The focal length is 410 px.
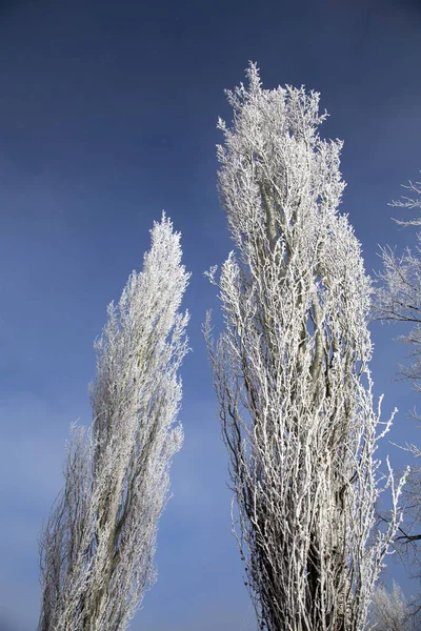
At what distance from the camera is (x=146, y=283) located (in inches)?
267

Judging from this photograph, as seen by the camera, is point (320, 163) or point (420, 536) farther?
point (420, 536)

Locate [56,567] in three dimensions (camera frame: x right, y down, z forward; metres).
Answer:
(-1.81, 2.96, 4.86)

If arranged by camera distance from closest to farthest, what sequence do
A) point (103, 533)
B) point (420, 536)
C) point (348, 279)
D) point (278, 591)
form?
point (278, 591) < point (348, 279) < point (103, 533) < point (420, 536)

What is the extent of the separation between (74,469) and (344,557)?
13.0 feet

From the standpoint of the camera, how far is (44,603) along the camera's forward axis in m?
4.71

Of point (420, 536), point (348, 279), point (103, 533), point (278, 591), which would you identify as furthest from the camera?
point (420, 536)

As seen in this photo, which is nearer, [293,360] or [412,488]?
[293,360]

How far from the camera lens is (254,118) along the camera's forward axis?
5273 mm

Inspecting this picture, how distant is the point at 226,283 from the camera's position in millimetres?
3547

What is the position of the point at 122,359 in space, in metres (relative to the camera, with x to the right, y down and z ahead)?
(-1.29, 0.64, 6.09)

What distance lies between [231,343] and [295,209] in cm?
155

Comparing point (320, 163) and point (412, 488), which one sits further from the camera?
point (412, 488)

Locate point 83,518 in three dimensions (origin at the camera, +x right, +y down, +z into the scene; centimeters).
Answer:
(-152, 244, 496)

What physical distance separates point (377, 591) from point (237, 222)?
13.3 m

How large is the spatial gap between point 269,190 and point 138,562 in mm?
4813

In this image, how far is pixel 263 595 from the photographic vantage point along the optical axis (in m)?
2.58

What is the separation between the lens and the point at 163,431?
20.0ft

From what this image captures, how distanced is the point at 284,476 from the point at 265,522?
0.98 feet

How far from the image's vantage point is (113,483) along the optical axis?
206 inches

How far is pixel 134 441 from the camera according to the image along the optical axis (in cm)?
568

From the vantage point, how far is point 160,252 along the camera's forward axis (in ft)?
24.5

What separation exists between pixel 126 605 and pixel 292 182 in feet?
17.0
